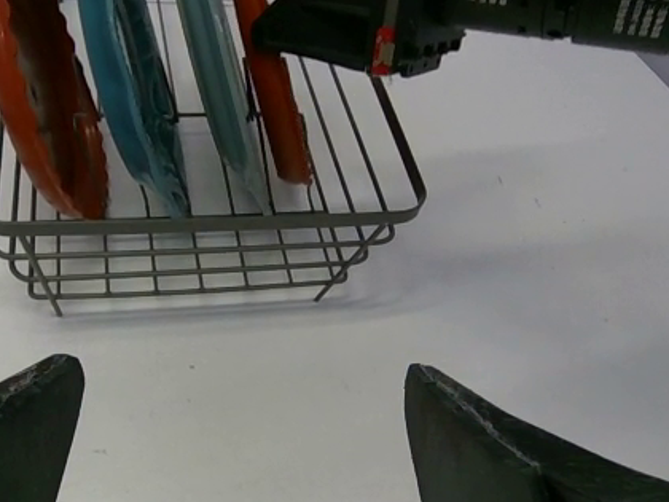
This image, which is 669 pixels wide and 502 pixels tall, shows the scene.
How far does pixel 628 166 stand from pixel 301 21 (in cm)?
43.7

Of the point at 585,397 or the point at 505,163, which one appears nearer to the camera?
the point at 585,397

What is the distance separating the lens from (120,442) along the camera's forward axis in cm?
34.2

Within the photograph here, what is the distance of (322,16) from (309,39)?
0.013 m

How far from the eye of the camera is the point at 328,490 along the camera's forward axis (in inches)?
14.14

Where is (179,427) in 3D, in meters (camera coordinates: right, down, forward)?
(-0.092, 0.105, 0.358)

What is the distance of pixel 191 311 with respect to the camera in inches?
16.16

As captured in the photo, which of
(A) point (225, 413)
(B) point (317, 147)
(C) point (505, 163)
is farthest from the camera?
(C) point (505, 163)

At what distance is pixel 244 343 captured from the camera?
40.6cm

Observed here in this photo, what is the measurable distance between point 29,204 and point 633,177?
539mm

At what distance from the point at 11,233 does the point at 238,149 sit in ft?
0.398

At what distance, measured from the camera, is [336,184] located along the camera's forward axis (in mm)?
522

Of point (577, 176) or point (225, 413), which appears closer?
point (225, 413)

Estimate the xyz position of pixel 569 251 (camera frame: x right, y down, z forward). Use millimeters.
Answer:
(193, 1, 543)

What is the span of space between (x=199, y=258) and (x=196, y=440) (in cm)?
13.5

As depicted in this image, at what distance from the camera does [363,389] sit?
408 millimetres

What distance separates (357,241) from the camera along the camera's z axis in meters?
0.447

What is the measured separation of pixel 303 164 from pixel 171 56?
26.0cm

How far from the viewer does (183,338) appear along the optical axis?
397mm

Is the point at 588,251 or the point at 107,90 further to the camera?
the point at 588,251

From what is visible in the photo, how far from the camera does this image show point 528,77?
0.698 metres

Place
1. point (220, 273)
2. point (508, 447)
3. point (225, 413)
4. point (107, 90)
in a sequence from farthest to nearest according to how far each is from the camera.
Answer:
point (220, 273), point (225, 413), point (107, 90), point (508, 447)

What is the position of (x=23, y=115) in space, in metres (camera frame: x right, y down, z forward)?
(-0.159, -0.070, 0.310)
